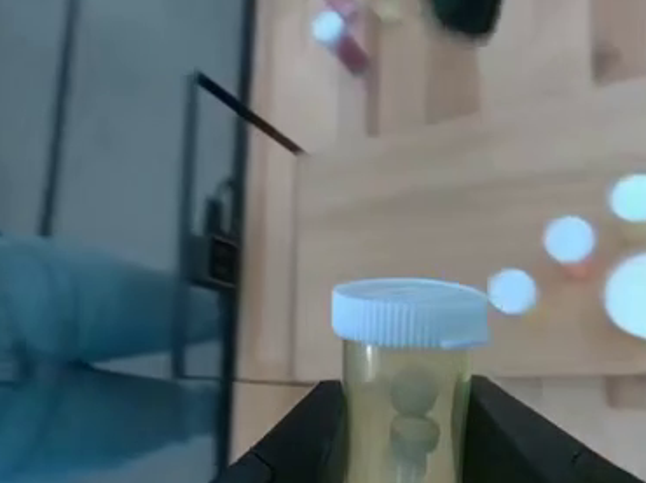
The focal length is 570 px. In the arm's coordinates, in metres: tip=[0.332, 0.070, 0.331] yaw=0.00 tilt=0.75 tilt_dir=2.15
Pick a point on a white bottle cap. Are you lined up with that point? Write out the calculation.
White bottle cap: at (393, 312)
Going straight down, the gripper lands at: (390, 403)
Error right in the image ≈ 0.008 m
Error up in the image ≈ 0.013 m
Image right, in the arm's axes = (cos(yaw), sin(yaw)) = (cos(0.00), sin(0.00)) = (1.000, 0.000)
Image up, in the arm's axes = (-sin(yaw), cos(yaw)) = (0.000, 1.000)
Move = error right × image right + error up × image up = 0.008 × (1.000, 0.000) + 0.013 × (0.000, 1.000) = (0.008, 0.013) m
New position = tip + move = (0.332, 0.070) + (0.008, 0.013) = (0.340, 0.083) m
Length of the move = √(0.008² + 0.013²) = 0.015 m
Lined up (within 0.02 m)? 0.015 < 0.02, so yes
